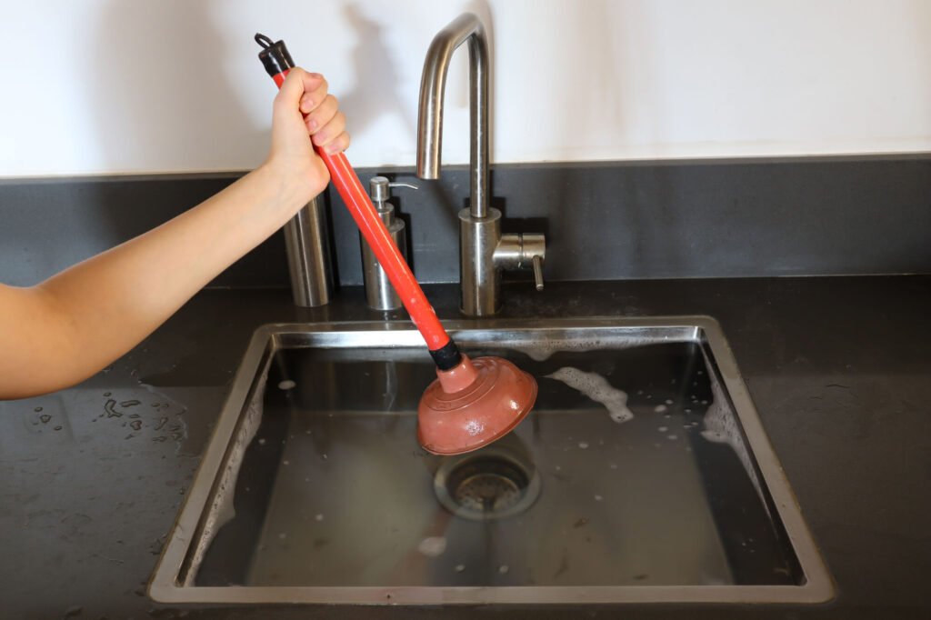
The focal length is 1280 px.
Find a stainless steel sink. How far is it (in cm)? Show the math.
Location: (503, 507)
Opposite edges: (195, 479), (782, 475)
Size in the image = √((782 - 195)² + (479 - 475)²) = 587 px
Actual size ≈ 58.9 cm
Distance = focal length · actual size / size in the image = 1280 · 58.9 / 587 = 128.4 cm
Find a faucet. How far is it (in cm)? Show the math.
Location: (478, 215)
Opposite edges: (445, 30), (498, 309)
Size in the image = √((498 - 445)² + (309 - 30)²) = 284 px
Actual size ≈ 30.8 cm
Distance = focal length · actual size / size in the image = 1280 · 30.8 / 284 = 138.8 cm
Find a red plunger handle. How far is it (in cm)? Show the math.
Location: (381, 242)
Opposite edges: (283, 72), (442, 345)
Size in the image = √((442 - 283)² + (345 - 72)²) = 316 px
Actual size ≈ 31.9 cm
Distance = focal length · actual size / size in the image = 1280 · 31.9 / 316 = 129.2 cm
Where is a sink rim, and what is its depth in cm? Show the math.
Location: (488, 594)
Opposite edges: (195, 477), (790, 487)
Size in the image = √((790 - 195)² + (487 - 477)²) = 595 px
Actual size ≈ 53.6 cm
Distance = focal length · actual size / size in the image = 1280 · 53.6 / 595 = 115.3 cm
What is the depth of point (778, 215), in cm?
146.5
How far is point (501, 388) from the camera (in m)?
1.32
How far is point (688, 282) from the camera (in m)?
1.51
